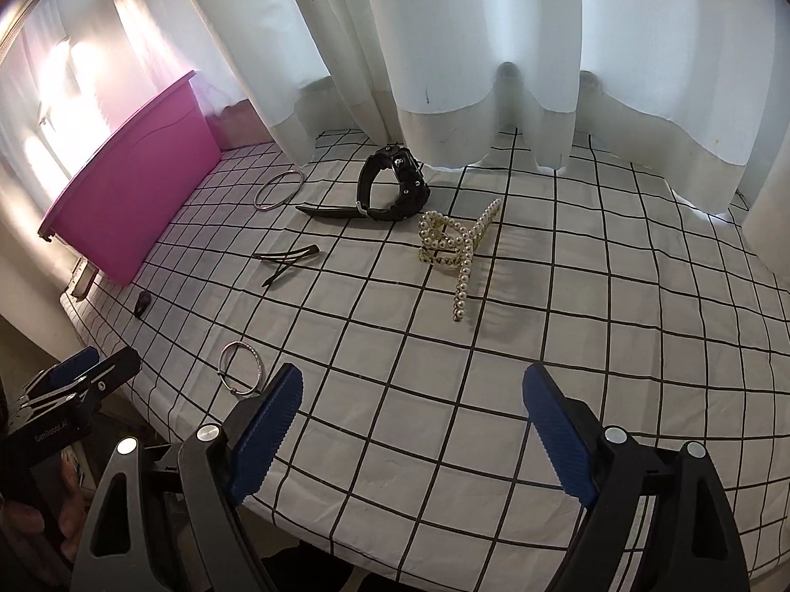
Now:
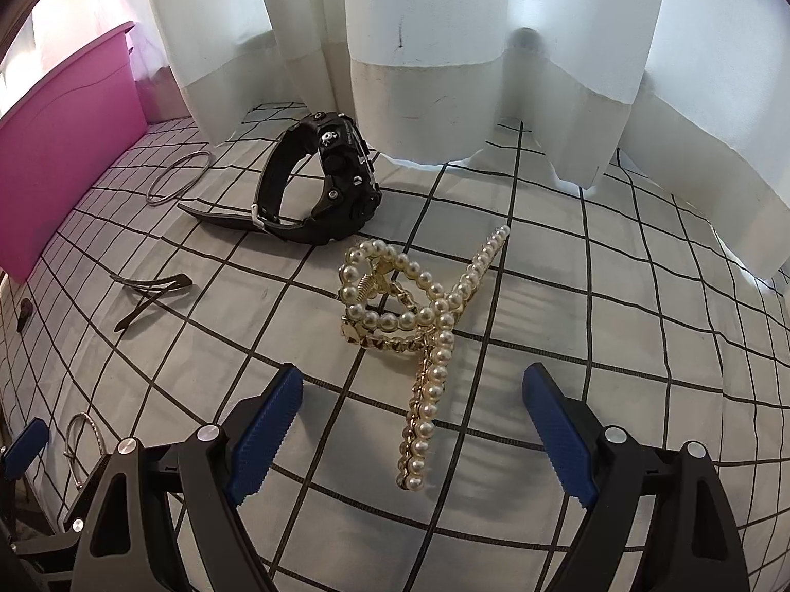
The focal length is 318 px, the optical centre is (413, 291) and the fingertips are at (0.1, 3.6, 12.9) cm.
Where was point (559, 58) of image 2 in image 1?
[529, 84]
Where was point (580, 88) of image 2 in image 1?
[540, 107]
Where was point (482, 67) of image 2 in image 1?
[479, 104]
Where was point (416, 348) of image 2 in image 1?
[457, 263]
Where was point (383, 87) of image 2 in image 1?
[421, 126]
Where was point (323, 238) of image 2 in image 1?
[400, 217]
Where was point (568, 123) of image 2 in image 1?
[538, 130]
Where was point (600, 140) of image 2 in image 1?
[559, 139]
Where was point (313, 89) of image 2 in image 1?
[371, 123]
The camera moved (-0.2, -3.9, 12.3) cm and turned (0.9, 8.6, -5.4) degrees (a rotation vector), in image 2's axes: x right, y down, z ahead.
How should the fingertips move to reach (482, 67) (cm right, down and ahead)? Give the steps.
In image 1: (479, 104)
Lens distortion: too large to triangulate
Depth ≈ 14.7 cm
Right of the camera ≈ 4.0 cm
Down from the camera ≈ -12.9 cm
From the fingertips = (right, down, depth) - fingertips = (4.0, -12.9, 14.7) - (0.1, 3.6, 12.9) = (3.9, -16.5, 1.8) cm
Is that point where the fingertips would close? no
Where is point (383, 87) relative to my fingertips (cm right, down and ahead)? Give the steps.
In image 1: (421, 126)
Lens distortion: too large to triangulate
Depth ≈ 15.2 cm
Right of the camera ≈ -1.7 cm
Down from the camera ≈ -11.5 cm
From the fingertips = (right, down, depth) - fingertips = (-1.7, -11.5, 15.2) - (0.1, 3.6, 12.9) = (-1.8, -15.1, 2.3) cm
Is that point where the fingertips would close? no
